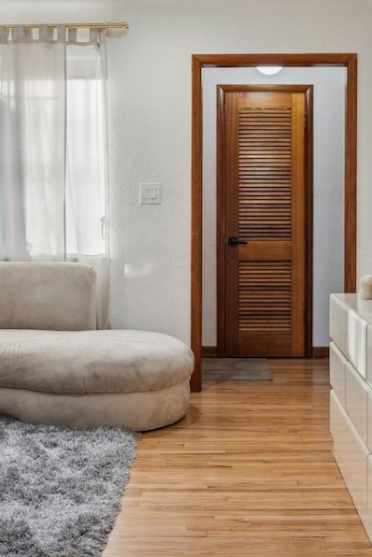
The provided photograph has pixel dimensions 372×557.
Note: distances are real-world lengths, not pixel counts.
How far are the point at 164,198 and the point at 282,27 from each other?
1342 mm

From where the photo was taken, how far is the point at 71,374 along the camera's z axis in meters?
4.22

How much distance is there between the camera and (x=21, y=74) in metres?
5.16

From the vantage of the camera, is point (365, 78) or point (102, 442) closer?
point (102, 442)

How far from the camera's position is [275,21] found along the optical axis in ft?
16.7

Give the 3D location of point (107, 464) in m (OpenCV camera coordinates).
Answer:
(-0.35, 0.82, 3.65)

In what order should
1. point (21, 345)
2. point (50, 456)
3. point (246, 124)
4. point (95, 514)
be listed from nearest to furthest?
1. point (95, 514)
2. point (50, 456)
3. point (21, 345)
4. point (246, 124)

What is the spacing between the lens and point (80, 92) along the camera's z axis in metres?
5.17

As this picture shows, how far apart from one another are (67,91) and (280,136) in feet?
6.34

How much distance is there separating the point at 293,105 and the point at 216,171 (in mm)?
807

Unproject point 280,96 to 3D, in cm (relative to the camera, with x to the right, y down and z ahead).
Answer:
(76, -145, 634)

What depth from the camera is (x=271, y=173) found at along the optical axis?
6396 mm

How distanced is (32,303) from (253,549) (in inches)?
104

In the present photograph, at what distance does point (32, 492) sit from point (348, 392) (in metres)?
1.32

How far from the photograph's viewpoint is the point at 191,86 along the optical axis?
16.9 feet

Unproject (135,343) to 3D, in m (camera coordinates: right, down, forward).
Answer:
(-0.28, 0.36, 4.46)

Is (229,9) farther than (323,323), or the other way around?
(323,323)

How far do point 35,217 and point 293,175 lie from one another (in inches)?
86.9

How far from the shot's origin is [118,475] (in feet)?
11.5

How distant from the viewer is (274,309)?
6519 mm

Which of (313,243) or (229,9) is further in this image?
(313,243)

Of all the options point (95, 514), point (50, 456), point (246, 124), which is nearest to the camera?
point (95, 514)

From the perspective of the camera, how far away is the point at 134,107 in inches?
205
